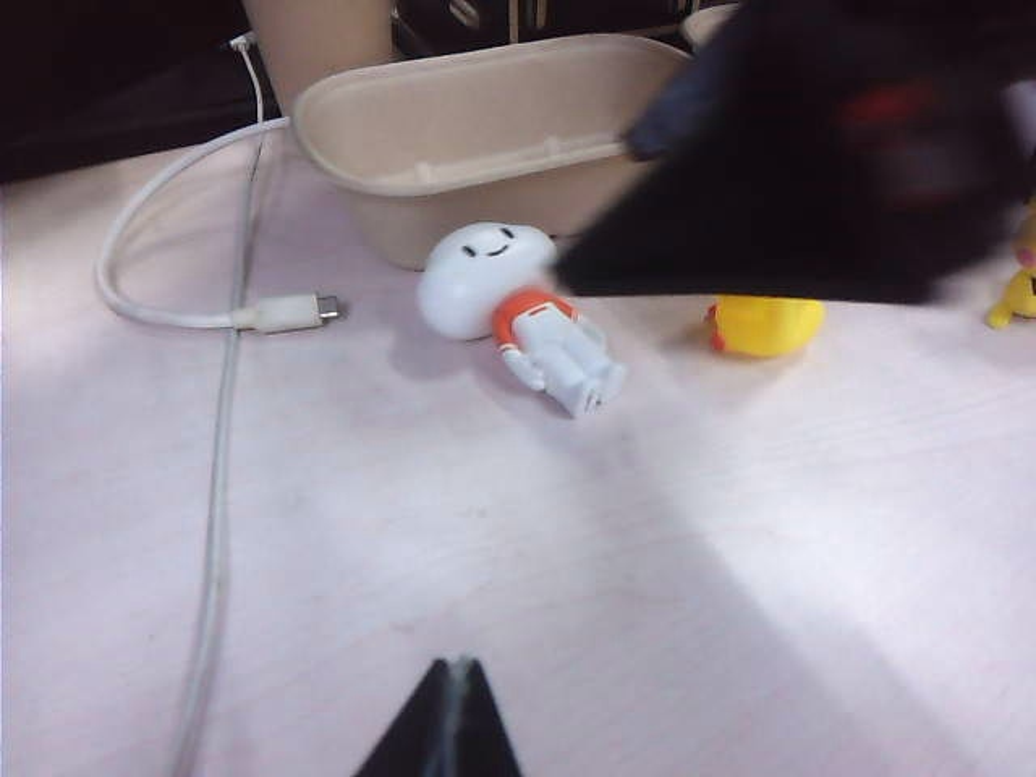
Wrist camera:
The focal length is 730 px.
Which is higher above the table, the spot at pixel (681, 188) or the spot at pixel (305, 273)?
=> the spot at pixel (681, 188)
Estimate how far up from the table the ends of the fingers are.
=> 8.9 cm
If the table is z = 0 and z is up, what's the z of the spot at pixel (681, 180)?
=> 10.7 cm
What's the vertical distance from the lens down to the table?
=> 18.3 cm
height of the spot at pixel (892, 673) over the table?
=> 0.0 cm
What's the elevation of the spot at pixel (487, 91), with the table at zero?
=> 3.2 cm
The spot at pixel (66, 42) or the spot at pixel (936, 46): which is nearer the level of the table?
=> the spot at pixel (66, 42)
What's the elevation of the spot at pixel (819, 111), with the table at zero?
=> 12.6 cm
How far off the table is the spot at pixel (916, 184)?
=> 12.8 cm
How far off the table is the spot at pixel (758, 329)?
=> 1.9 cm
